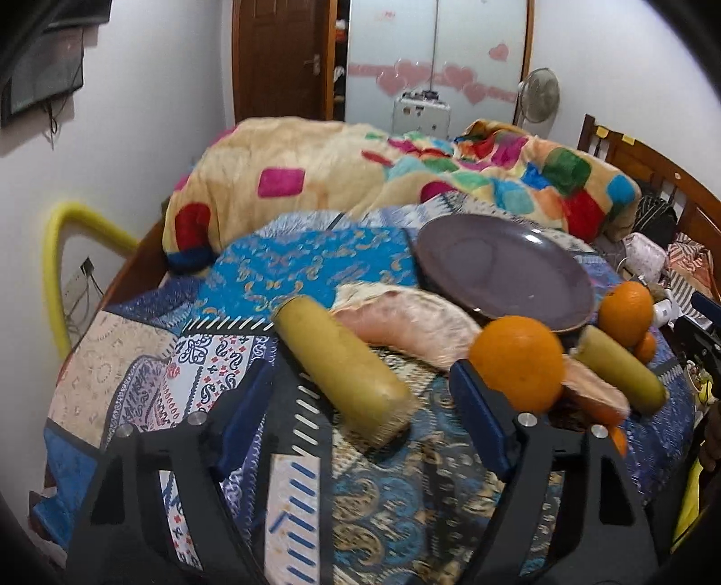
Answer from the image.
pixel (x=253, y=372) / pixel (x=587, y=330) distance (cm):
21.3
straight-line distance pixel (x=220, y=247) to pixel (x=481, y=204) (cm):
51.8
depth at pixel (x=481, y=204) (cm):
45.7
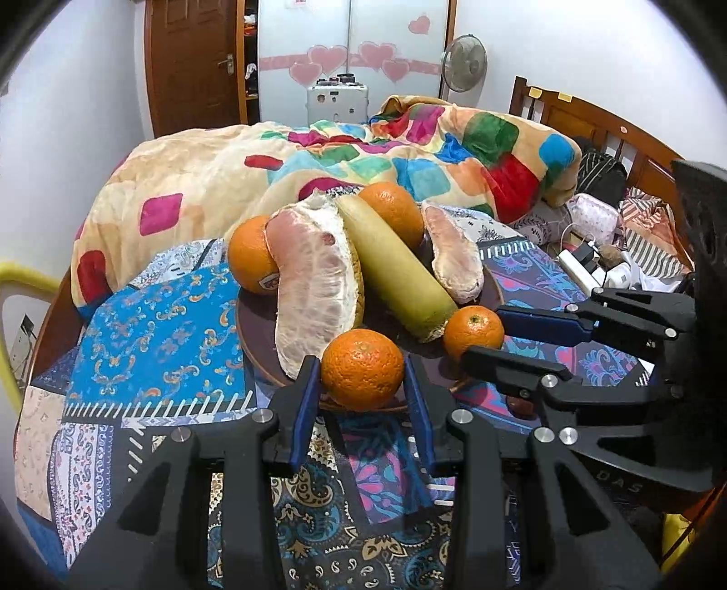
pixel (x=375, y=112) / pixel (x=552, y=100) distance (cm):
121.4
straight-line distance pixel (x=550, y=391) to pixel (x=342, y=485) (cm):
10.7
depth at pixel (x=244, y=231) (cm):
17.7
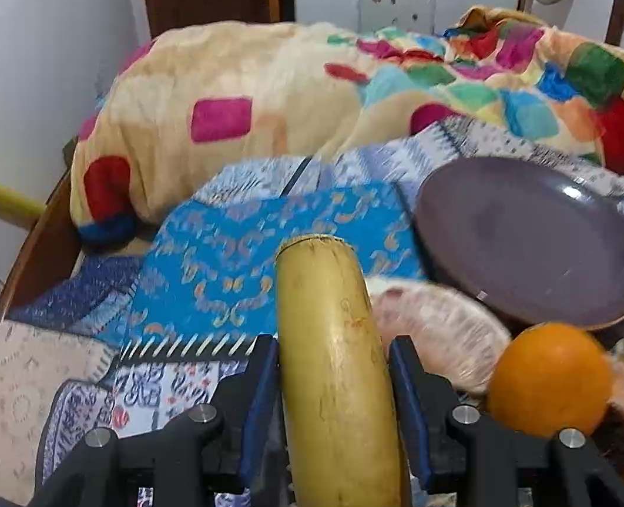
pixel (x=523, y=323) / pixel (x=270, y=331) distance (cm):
14.5
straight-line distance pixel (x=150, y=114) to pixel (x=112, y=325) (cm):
34.0
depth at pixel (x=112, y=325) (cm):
37.0
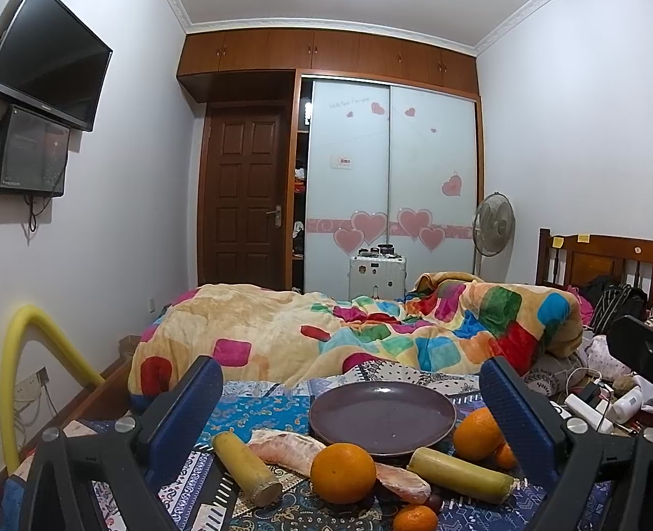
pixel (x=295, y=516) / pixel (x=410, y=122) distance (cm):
248.4
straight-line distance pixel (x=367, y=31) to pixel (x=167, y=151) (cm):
187.9
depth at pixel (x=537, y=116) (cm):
150.1
